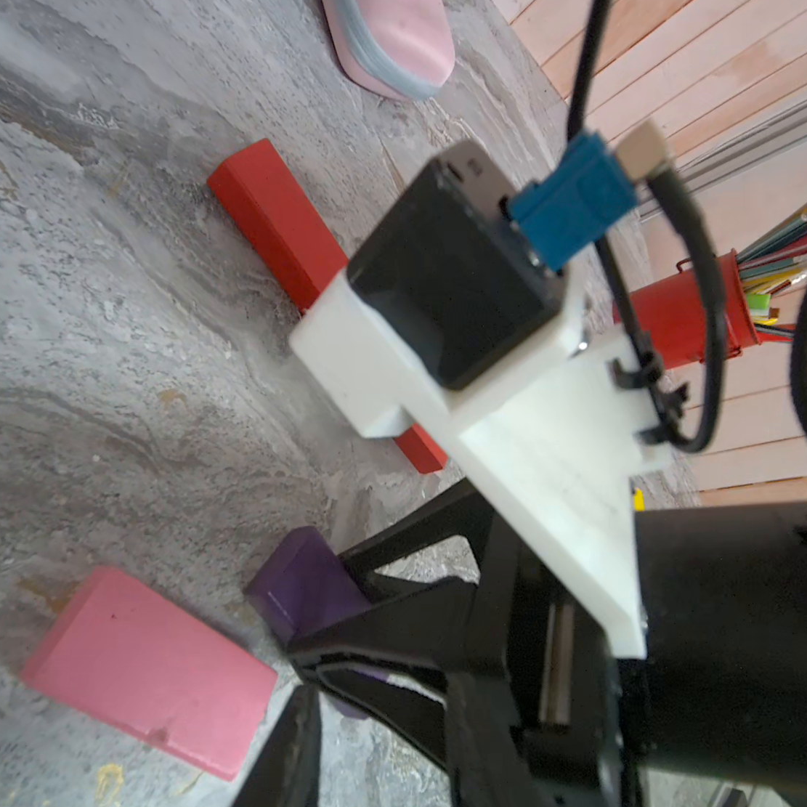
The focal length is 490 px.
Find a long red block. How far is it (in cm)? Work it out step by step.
Location: (128, 660)
Edges: (57, 619), (261, 721)
Apparent size = √((261 − 57)² + (721 − 619)²) = 228 px
Actual size ≈ 6.1 cm
Distance from the camera = focal length × actual size / apparent size = 490 × 6.1 / 228 = 13.1 cm
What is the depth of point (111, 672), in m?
0.12
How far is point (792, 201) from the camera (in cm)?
68.1
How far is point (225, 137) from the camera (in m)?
0.20
